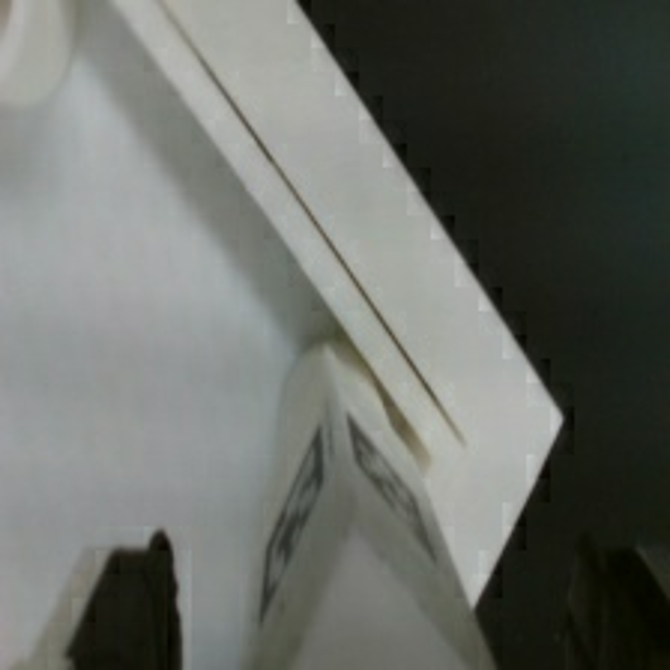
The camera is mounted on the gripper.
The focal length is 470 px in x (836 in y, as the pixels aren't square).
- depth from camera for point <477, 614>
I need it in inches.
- 6.6 inches
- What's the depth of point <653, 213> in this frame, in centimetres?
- 15.8 centimetres
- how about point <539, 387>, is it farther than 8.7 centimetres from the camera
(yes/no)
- yes
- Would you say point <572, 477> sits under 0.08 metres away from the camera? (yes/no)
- no
